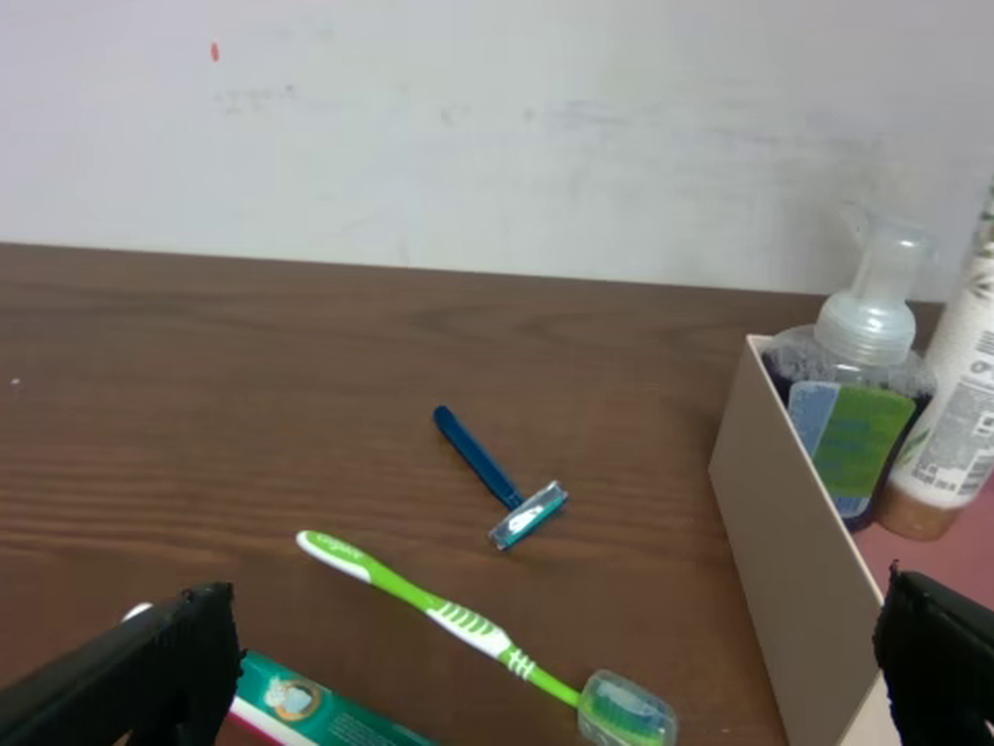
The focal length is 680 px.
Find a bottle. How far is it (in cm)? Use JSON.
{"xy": [852, 376], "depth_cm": 30.5}
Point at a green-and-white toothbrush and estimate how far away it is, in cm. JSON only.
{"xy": [626, 715], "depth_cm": 24.0}
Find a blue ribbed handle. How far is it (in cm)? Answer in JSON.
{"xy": [473, 452], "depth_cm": 37.7}
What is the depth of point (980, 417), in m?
0.319
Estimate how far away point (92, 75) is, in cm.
50.8
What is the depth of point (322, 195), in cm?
56.9
